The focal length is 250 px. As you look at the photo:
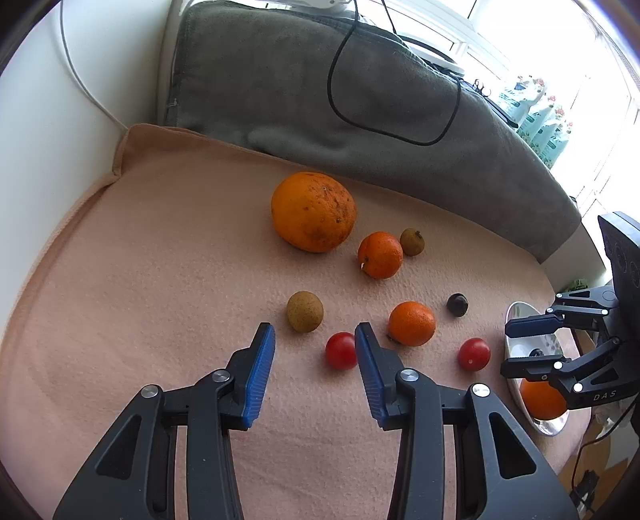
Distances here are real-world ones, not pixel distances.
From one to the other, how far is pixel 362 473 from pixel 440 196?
0.327 metres

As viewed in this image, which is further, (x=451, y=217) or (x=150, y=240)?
(x=451, y=217)

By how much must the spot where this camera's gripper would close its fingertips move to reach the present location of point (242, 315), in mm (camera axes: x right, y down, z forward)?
(-48, -2, 25)

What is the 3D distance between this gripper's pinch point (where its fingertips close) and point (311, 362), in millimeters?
34

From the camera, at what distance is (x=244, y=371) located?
80 mm

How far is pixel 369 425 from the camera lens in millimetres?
130

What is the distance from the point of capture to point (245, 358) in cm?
8.9

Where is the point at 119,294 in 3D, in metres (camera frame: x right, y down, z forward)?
(-0.134, 0.020, 0.129)

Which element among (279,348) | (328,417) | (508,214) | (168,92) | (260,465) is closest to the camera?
(260,465)

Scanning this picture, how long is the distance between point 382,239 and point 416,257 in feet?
0.269

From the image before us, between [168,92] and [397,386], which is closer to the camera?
[397,386]

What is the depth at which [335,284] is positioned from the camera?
7.87 inches

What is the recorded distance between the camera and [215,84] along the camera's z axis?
0.685 ft

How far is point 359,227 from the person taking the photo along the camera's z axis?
0.842 feet

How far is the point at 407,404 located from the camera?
0.217 ft

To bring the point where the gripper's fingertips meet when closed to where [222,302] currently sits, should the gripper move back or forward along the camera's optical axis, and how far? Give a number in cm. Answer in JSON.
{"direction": "forward", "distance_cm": 2.6}

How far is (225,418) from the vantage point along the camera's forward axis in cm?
6.2

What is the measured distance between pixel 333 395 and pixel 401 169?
0.254 meters

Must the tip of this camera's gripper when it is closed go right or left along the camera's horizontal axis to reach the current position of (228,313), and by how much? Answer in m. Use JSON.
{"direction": "left", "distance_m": 0.057}

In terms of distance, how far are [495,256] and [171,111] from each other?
1.717ft

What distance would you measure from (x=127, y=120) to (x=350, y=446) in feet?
1.171

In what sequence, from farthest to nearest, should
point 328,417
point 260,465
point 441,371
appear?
point 441,371 > point 328,417 > point 260,465

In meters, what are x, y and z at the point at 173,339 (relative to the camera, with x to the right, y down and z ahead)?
(-0.087, 0.045, 0.128)

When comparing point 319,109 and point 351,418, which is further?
point 319,109

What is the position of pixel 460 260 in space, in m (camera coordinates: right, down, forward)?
(0.194, -0.007, 0.289)

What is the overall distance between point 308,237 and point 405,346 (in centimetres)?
11.6

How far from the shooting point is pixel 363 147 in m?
0.261
